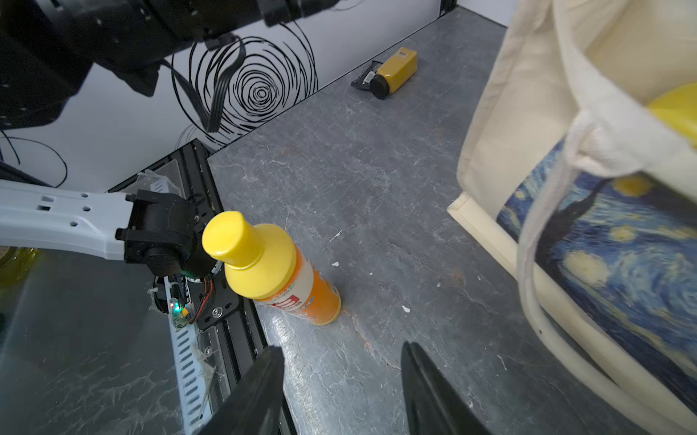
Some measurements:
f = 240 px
1. For a narrow frame that holds only half the photo, left or right, which half should go in so the part of the bag at (x=603, y=38) is excluded?
left
2. Which direction, right or left, would you tug the bag at (x=603, y=38) to get it nearer the middle of the image?
left
